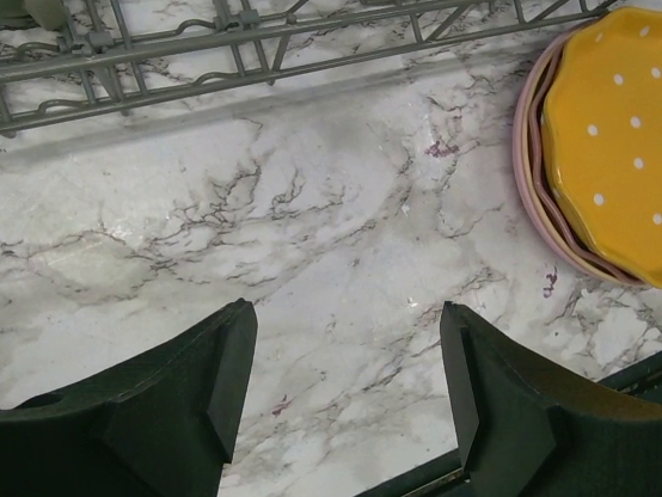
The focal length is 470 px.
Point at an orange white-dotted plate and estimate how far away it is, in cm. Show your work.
Pixel: (651, 142)
Edges: (644, 10), (644, 280)
Span in pixels = 280 - 10 = 270 px
Physical span ≈ 18.8 cm
Distance from the camera = focal length * physical span / span in pixels = 470 * 18.8 / 270 = 32.7 cm
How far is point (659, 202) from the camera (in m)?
0.326
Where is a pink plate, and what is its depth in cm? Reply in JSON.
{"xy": [534, 166], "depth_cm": 30.8}
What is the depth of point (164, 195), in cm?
27.5
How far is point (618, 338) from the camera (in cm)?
38.2
